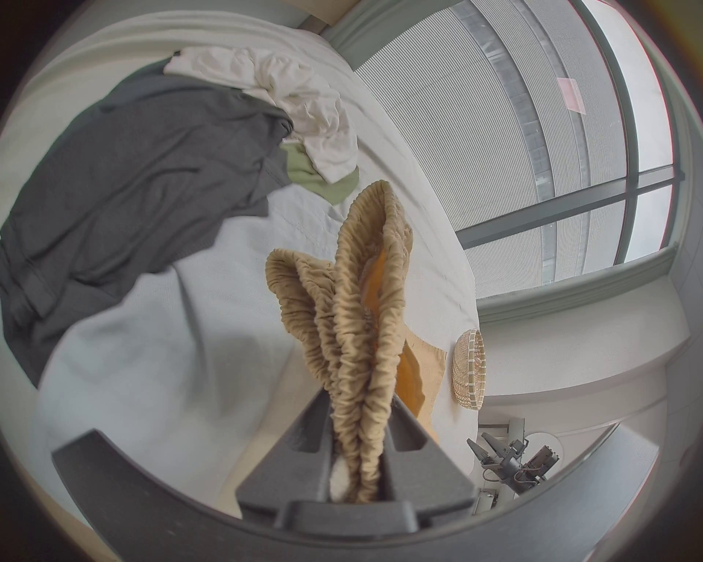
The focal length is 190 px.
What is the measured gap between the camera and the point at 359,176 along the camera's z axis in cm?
35.9

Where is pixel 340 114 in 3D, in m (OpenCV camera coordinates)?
(-0.017, -0.276, 0.251)

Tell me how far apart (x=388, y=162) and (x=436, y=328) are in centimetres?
49.6

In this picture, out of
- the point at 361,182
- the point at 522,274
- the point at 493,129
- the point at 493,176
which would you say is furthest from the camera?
the point at 522,274

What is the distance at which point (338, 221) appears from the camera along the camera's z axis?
26.1 cm

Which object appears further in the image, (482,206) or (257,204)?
(482,206)

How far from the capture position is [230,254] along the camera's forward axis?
0.13m

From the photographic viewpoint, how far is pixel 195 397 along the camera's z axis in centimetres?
10.0

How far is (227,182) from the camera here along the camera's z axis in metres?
0.13

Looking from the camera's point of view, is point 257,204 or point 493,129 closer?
point 257,204

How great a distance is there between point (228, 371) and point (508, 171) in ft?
5.09

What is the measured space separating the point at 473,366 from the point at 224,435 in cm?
56.7

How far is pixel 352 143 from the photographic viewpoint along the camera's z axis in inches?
11.55

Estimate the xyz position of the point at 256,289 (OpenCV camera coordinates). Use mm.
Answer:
(-81, 7, 153)

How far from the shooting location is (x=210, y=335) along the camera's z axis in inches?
4.40

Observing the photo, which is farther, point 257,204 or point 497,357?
point 497,357

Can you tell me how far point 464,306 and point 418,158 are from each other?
89.9 cm

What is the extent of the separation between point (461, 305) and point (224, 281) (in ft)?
2.92

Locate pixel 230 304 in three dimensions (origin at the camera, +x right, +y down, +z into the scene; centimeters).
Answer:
(-9.2, 1.8, 12.9)

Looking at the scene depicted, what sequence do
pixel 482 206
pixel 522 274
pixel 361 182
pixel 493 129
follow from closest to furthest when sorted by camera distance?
pixel 361 182
pixel 493 129
pixel 482 206
pixel 522 274

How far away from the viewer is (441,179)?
1.07 metres

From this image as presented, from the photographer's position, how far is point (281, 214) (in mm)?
176

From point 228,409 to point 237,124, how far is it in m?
0.27
